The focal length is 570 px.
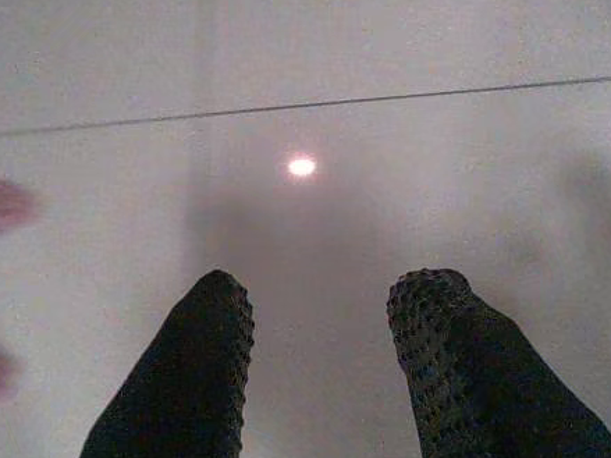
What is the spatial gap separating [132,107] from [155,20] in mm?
141

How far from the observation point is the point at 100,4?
2.789ft

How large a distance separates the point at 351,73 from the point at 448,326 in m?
0.716

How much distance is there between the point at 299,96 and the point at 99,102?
290 mm

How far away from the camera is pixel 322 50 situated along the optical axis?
77.8 cm

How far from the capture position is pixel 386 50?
2.512ft

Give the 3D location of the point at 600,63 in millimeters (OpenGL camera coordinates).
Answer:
(361, 203, -721)

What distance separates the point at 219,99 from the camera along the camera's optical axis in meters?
0.777

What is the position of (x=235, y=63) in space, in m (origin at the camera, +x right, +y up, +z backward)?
(-0.096, 0.228, -0.791)

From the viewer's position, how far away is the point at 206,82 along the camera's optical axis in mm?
788

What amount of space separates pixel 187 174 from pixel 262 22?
0.798ft

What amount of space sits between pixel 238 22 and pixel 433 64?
0.912ft

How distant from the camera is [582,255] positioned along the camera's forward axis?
65.3cm

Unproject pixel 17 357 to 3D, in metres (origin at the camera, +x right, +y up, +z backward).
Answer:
(-0.375, -0.167, -0.716)

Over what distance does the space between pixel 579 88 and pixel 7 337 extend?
2.606 ft

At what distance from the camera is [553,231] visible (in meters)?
0.665

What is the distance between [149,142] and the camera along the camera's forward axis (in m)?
0.775

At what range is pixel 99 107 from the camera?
0.803 meters
